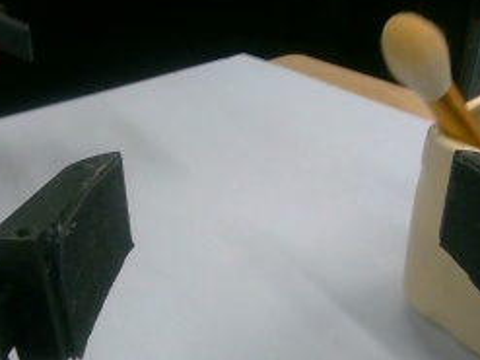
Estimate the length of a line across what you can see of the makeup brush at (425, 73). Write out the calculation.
True span ≈ 5.7 cm
Endpoints: (400, 14), (451, 136)
Span in the image = √((451 - 400)² + (136 - 14)²) = 132 px
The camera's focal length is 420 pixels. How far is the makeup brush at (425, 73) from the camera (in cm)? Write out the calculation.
Depth = focal length × true span / span in the image = 420 × 5.7 / 132 = 18.1 cm
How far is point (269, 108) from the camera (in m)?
0.503
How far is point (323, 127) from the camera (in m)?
0.450
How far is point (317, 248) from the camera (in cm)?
29.3
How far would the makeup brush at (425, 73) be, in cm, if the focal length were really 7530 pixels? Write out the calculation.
Depth = focal length × true span / span in the image = 7530 × 5.7 / 132 = 325.2 cm
